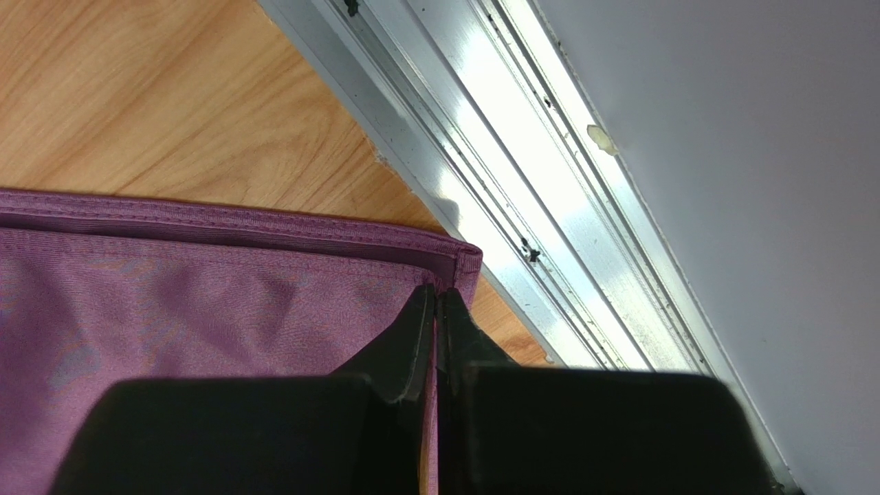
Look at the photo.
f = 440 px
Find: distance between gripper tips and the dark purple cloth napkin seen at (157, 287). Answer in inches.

Distance from the fingertips to the dark purple cloth napkin seen at (157, 287): 3.6 inches.

